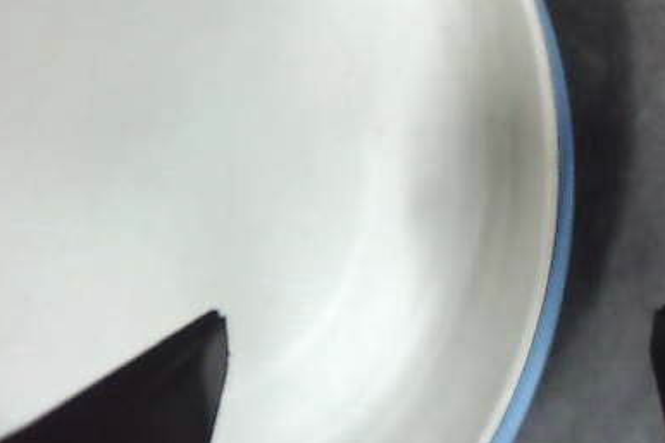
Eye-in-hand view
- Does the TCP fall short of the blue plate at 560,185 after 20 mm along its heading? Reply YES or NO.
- YES
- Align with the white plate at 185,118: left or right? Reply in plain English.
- Easy: left.
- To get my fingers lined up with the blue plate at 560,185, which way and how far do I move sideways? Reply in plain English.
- About 23 mm to the right, I think.
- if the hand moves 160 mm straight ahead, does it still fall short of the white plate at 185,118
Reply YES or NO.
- NO
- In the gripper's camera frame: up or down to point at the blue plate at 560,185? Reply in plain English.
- Head up to aim at the blue plate at 560,185.
